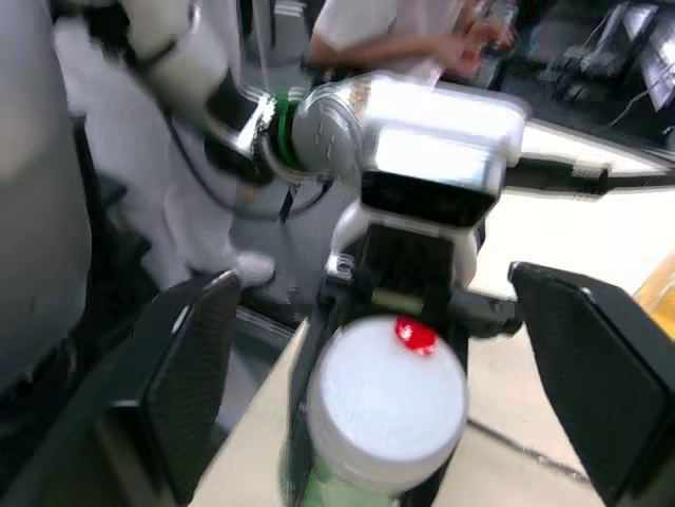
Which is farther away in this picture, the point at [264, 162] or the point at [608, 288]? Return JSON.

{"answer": "point at [264, 162]"}

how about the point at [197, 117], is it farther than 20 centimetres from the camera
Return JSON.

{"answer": true}

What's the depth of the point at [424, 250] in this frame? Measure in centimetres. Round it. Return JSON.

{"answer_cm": 15}

